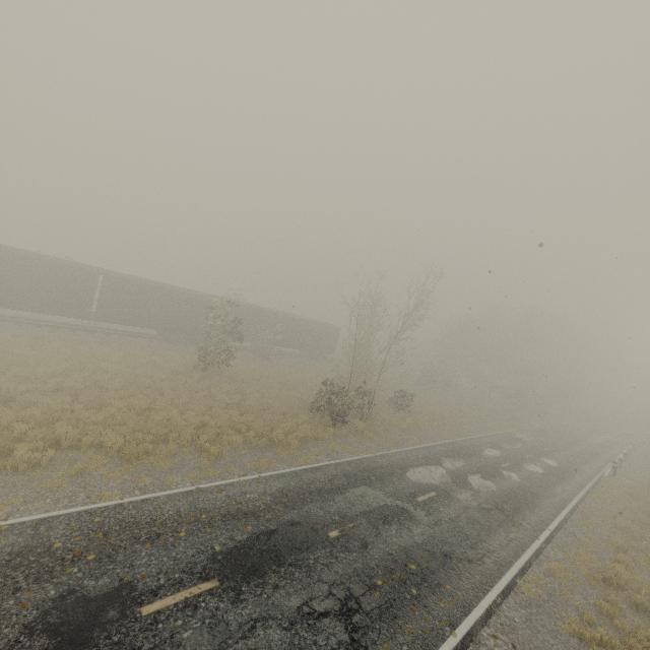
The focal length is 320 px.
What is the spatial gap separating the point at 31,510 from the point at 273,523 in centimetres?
608

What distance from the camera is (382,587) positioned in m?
8.28

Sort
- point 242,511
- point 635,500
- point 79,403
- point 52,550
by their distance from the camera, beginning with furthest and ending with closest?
point 635,500 → point 79,403 → point 242,511 → point 52,550

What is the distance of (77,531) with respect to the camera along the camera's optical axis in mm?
7594

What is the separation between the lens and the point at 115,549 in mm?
7332

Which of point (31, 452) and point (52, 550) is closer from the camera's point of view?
point (52, 550)

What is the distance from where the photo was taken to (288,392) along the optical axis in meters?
24.3

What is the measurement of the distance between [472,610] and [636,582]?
28.5 feet

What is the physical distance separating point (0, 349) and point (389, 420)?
2404cm

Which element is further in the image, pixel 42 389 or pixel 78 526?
pixel 42 389

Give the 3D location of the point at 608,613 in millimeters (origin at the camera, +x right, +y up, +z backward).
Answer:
(8461, -8613, -9688)

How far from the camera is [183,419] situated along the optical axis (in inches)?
619

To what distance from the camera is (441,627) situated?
7672mm

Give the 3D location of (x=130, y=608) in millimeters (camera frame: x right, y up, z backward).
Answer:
(-3675, -5363, -6141)

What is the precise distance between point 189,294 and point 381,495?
2334 centimetres

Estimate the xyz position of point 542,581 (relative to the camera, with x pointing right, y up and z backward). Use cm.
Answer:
(705, -830, -1052)

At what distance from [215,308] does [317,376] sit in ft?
42.3

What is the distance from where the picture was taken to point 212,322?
21.9 m

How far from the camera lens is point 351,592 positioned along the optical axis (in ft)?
25.8

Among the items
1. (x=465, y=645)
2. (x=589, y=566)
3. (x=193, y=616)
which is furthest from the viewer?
(x=589, y=566)

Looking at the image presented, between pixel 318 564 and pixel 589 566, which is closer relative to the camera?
pixel 318 564

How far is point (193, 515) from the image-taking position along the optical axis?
9055 millimetres
